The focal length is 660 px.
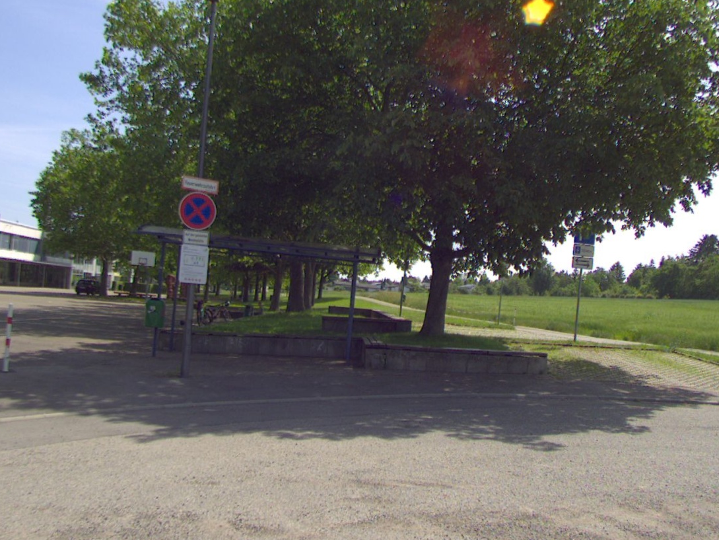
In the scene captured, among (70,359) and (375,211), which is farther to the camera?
(70,359)

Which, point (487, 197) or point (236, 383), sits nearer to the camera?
point (236, 383)

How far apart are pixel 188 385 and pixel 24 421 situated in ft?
9.65

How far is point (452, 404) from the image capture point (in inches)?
373

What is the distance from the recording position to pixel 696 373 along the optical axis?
1414 centimetres

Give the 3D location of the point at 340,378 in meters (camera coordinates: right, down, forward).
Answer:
(-0.34, 1.81, 11.36)

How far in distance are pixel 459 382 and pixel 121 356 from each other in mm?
6721

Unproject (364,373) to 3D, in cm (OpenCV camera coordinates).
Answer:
(9, 184, 1205)

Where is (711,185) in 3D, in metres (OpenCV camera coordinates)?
(6.82, -1.57, 13.08)

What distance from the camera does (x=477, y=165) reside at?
12940 millimetres

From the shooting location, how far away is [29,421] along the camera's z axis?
284 inches

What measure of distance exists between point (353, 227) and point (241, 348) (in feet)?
19.5

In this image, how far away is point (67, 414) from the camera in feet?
25.2

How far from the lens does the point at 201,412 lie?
27.0 feet

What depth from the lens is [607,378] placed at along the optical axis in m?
12.5

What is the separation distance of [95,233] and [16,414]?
4810cm

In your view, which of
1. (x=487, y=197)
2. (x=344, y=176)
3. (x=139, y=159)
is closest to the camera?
(x=344, y=176)

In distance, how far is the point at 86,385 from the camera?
932cm

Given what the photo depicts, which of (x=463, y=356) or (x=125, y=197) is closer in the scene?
(x=463, y=356)

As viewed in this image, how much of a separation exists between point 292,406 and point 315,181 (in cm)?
600

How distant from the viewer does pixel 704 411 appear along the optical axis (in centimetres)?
952

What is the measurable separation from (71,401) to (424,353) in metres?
6.80

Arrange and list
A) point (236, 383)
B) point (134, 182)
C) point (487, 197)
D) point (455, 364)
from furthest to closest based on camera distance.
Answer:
point (134, 182) → point (455, 364) → point (487, 197) → point (236, 383)
